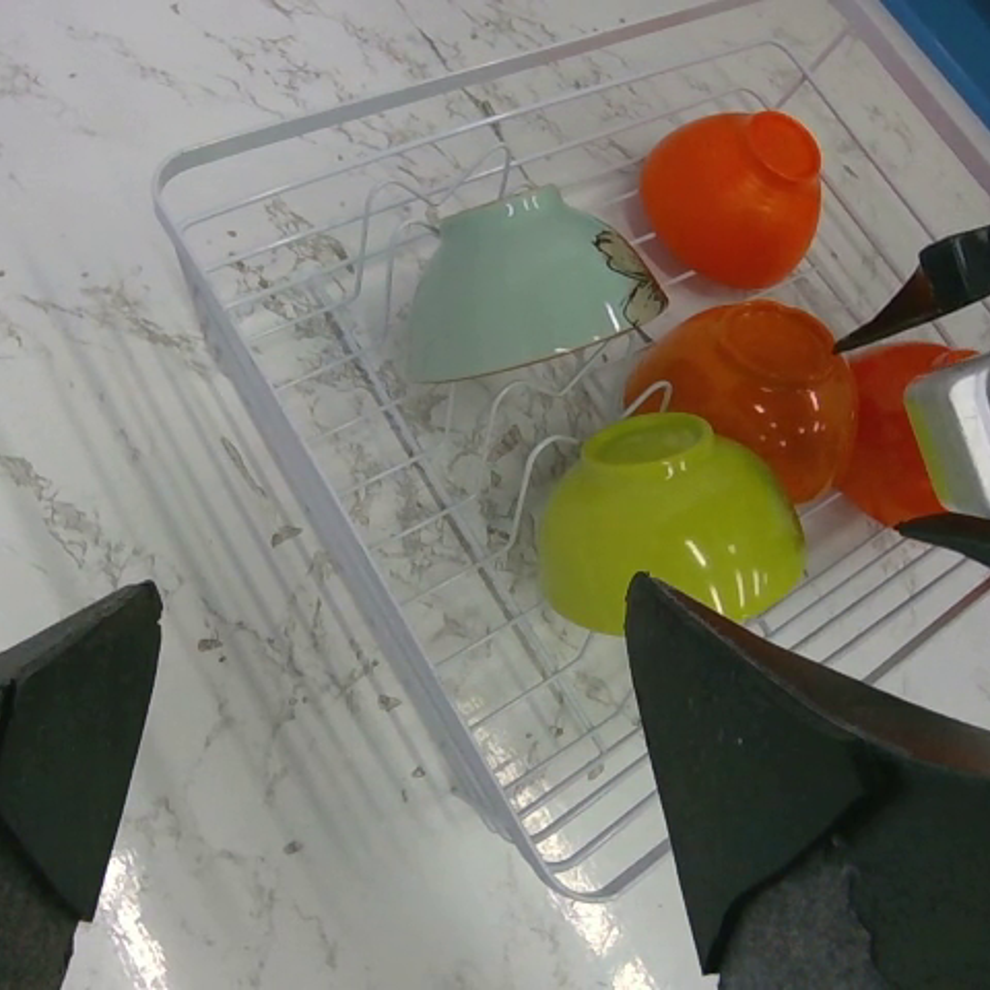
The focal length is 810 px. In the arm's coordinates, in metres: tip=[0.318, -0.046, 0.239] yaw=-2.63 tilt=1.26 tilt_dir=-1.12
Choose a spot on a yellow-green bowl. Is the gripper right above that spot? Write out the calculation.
Yellow-green bowl: pixel (665, 500)
Spot straight below the gripper: (301, 726)
Error right in the image ≈ 0.127 m
Error up in the image ≈ 0.075 m
Image right, in the arm's axes = (cos(yaw), sin(yaw)) = (cos(-2.63), sin(-2.63)) = (-0.872, -0.490)
Image up, in the arm's axes = (-sin(yaw), cos(yaw)) = (0.490, -0.872)
Move = error right · image right + error up · image up = 0.127 · (-0.872, -0.490) + 0.075 · (0.490, -0.872) = (-0.074, -0.128) m
Goal = tip + move = (0.318, -0.046) + (-0.074, -0.128) = (0.244, -0.174) m
Distance to move = √((-0.074)² + (-0.128)²) = 0.148 m
Lined up (within 0.02 m)? 0.148 ≥ 0.02, so no
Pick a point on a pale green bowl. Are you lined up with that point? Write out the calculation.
Pale green bowl: pixel (533, 279)
Spot straight below the gripper: (301, 726)
Error right in the image ≈ 0.075 m
Error up in the image ≈ 0.161 m
Image right, in the arm's axes = (cos(yaw), sin(yaw)) = (cos(-2.63), sin(-2.63)) = (-0.872, -0.490)
Image up, in the arm's axes = (-sin(yaw), cos(yaw)) = (0.490, -0.872)
Move = error right · image right + error up · image up = 0.075 · (-0.872, -0.490) + 0.161 · (0.490, -0.872) = (0.013, -0.177) m
Goal = tip + move = (0.318, -0.046) + (0.013, -0.177) = (0.331, -0.223) m
Distance to move = √(0.013² + (-0.177)²) = 0.177 m
Lined up (within 0.02 m)? 0.177 ≥ 0.02, so no
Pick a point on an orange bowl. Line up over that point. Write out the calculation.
Orange bowl: pixel (729, 184)
Spot straight below the gripper: (301, 726)
Error right in the image ≈ 0.217 m
Error up in the image ≈ 0.286 m
Image right, in the arm's axes = (cos(yaw), sin(yaw)) = (cos(-2.63), sin(-2.63)) = (-0.872, -0.490)
Image up, in the arm's axes = (-sin(yaw), cos(yaw)) = (0.490, -0.872)
Move = error right · image right + error up · image up = 0.217 · (-0.872, -0.490) + 0.286 · (0.490, -0.872) = (-0.049, -0.356) m
Goal = tip + move = (0.318, -0.046) + (-0.049, -0.356) = (0.269, -0.402) m
Distance to move = √((-0.049)² + (-0.356)²) = 0.359 m
Lined up before the move (within 0.02 m)? 0.359 ≥ 0.02, so no
